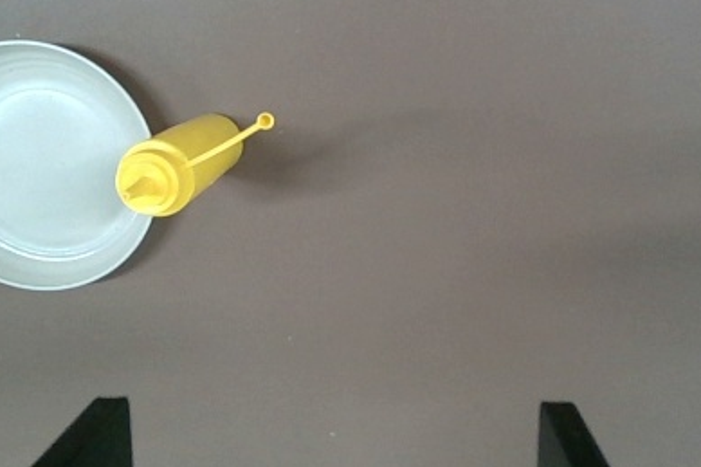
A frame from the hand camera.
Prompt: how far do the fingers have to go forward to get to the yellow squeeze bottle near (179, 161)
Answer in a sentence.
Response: Depth-wise, along the approach, the yellow squeeze bottle near (179, 161) lies in front of the fingers by 0.264 m.

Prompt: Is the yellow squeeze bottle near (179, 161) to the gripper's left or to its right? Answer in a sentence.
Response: Aligning the TCP with the yellow squeeze bottle near (179, 161) requires a shift to the left.

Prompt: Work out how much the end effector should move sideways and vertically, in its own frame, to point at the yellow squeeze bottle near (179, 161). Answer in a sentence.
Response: Aligning the claw with the yellow squeeze bottle near (179, 161) in the gripper's own frame takes 0.112 m to the left and 0.031 m up.

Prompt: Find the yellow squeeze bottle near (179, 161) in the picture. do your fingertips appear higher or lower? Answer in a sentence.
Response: The fingertips are lower in the picture.

